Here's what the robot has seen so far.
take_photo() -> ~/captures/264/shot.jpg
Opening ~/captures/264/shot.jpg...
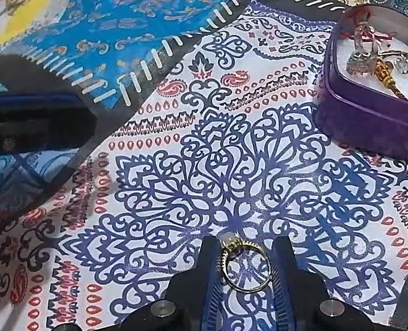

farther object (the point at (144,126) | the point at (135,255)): The point at (144,126)
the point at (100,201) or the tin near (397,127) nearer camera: The tin near (397,127)
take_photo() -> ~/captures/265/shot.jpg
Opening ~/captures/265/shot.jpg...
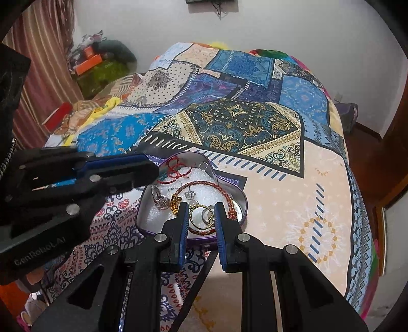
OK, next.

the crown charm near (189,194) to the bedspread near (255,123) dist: 6.1in
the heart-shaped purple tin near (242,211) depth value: 5.0in
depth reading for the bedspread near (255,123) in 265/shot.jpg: 8.9in
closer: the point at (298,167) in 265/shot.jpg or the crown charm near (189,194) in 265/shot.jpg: The crown charm near (189,194) in 265/shot.jpg
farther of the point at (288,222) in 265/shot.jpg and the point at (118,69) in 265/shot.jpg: The point at (118,69) in 265/shot.jpg
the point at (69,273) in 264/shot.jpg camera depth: 4.6in
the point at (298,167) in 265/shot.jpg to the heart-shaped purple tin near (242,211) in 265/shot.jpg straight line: 4.6in
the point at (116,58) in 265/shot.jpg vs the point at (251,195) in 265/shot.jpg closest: The point at (251,195) in 265/shot.jpg
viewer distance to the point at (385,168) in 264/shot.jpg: 5.1in
